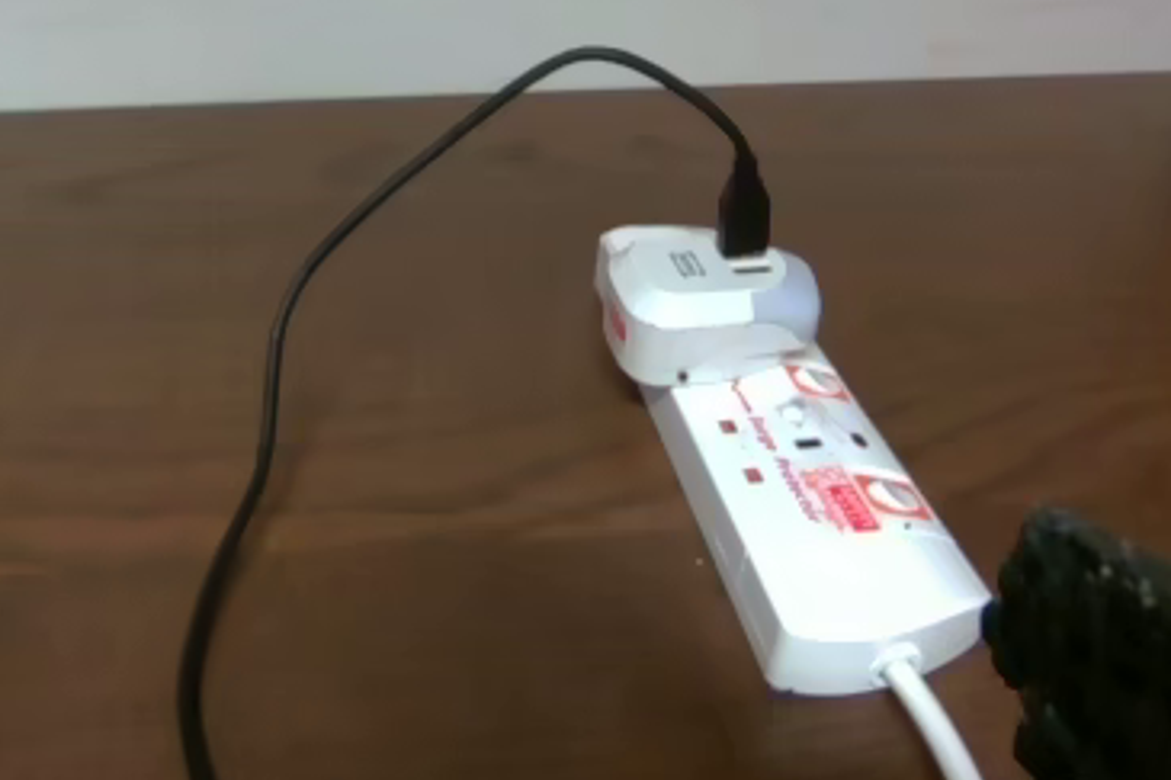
Width across the power strip @ (854,585), please. Say it as you would aloud. Six centimetres.
I want to know how far the power strip @ (854,585) is from the camera. Say it as you would aloud. Twenty-eight centimetres.
